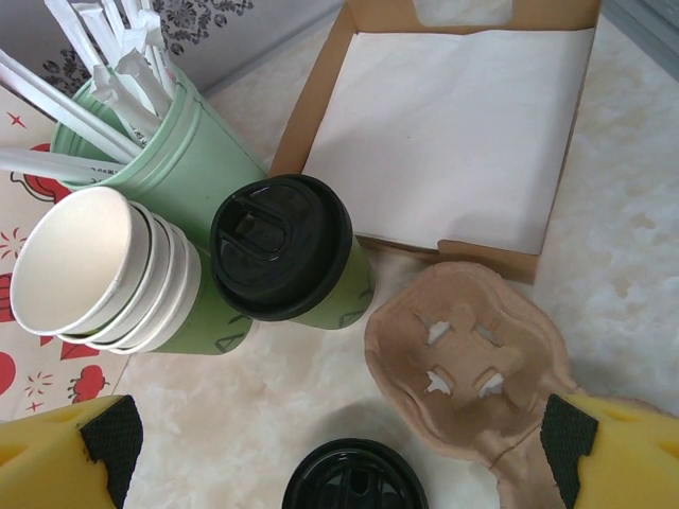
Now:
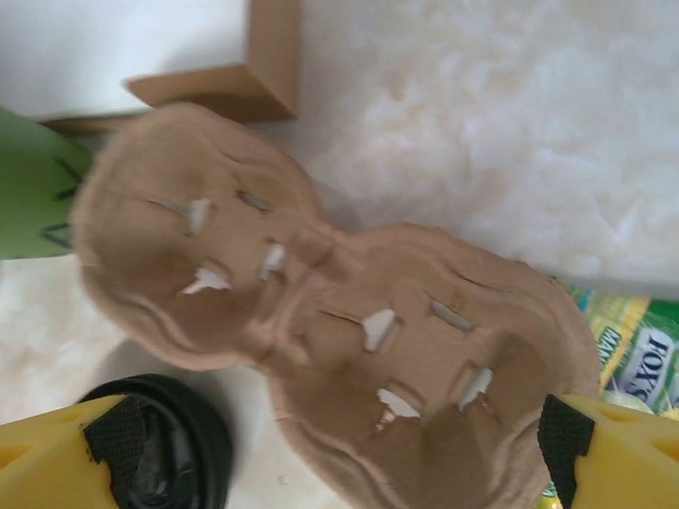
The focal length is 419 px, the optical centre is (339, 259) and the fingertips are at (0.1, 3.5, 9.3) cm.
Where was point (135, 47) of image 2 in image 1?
[434, 206]
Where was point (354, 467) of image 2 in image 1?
out of view
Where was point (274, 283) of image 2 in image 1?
[504, 406]
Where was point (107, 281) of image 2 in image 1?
[383, 366]
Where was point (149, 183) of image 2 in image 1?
[421, 303]
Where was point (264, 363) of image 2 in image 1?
[496, 467]
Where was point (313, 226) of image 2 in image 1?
[561, 379]
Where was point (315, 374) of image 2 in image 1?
[527, 490]
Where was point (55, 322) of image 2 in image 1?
[293, 374]
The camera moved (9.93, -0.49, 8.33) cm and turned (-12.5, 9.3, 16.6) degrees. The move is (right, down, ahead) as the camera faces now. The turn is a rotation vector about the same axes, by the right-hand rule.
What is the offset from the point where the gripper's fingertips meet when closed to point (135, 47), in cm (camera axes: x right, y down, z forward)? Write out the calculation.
Same point in image 1: (434, 206)
Lens distortion: small
Without the rotation = (434, 206) rotated by (12.5, -9.3, -16.6) degrees = (335, 96)
Parallax in x = 335 - 135 = 200 px
Pixels from centre = 335 - 339 = -4 px
Depth = (focal length * move right - pixels from centre * move ahead) / parallax = (419 * 9.93 - (-4) * 8.33) / 200 = (4160.67 - (-33.32)) / 200 = 4193.99 / 200 = 21.0 cm
Right of the camera ~ -10.3 cm
Down from the camera ~ -10.8 cm
Offset = (right, down, depth) - fingertips = (-10.3, -10.8, 21.0) - (0.1, 3.5, 9.3) = (-10.4, -14.3, 11.7) cm
Is that point where the fingertips would close? no
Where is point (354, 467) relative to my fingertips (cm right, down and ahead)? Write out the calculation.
Same point in image 1: out of view, so can't triangulate
Estimated depth ~ 15.4 cm
Right of the camera = (x - centre x) * depth / focal length = (354 - 339) * 15.4 / 419 = 0.6 cm
Down from the camera = (y - centre y) * depth / focal length = (467 - 259) * 15.4 / 419 = 7.6 cm
Offset = (right, down, depth) - fingertips = (0.6, 7.6, 15.4) - (0.1, 3.5, 9.3) = (0.5, 4.1, 6.1) cm
Is that point where the fingertips would close? no
